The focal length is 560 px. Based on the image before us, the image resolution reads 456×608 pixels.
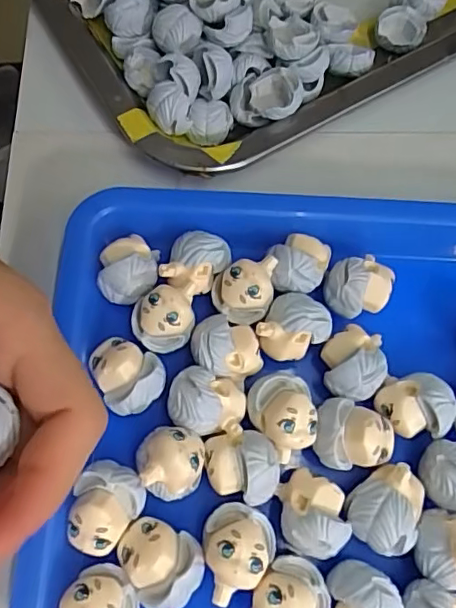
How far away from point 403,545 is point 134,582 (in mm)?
90

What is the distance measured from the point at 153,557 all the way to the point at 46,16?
24.7 centimetres

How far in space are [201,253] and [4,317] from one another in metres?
0.087

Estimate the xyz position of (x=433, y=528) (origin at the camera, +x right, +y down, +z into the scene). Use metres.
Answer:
(0.068, 0.074, 0.201)

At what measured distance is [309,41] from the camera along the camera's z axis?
0.785ft

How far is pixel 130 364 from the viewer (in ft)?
0.668

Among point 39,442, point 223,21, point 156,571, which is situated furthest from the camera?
point 223,21

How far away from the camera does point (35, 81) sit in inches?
10.22

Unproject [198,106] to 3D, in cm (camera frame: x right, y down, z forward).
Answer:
(-1.4, -9.2, 25.1)

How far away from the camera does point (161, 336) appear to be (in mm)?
215

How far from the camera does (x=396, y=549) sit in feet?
0.659

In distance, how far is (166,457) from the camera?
0.630 feet

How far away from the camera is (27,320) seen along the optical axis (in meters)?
0.153

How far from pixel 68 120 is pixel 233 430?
16.1 centimetres

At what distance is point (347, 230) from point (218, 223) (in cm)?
5.4

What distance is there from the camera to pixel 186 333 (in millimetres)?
215

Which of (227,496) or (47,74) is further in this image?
(47,74)

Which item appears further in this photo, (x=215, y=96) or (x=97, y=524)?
(x=215, y=96)

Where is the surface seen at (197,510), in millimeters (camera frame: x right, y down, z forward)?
(-11, 71, 205)

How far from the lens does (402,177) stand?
27.0 cm

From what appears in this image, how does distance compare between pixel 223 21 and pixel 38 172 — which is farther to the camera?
pixel 38 172

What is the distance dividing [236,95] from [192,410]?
14.1cm

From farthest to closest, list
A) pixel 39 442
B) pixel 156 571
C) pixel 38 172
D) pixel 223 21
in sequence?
pixel 38 172 → pixel 223 21 → pixel 156 571 → pixel 39 442
